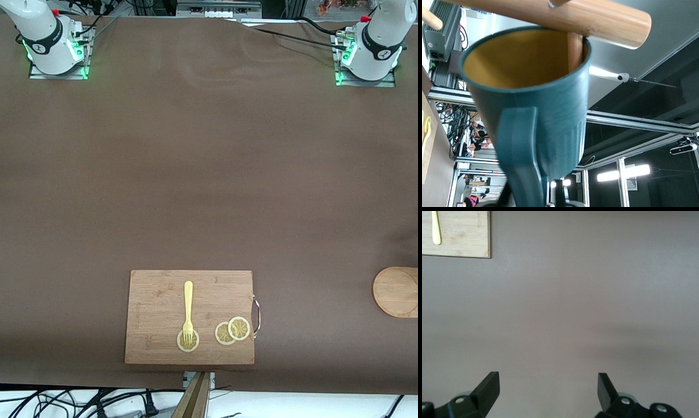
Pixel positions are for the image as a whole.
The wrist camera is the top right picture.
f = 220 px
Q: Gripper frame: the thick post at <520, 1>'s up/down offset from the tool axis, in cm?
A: 12.4 centimeters up.
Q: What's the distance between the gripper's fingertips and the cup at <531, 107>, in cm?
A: Roughly 8.5 centimeters.
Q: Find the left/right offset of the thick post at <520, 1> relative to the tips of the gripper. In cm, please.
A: 0.5 centimeters to the left.
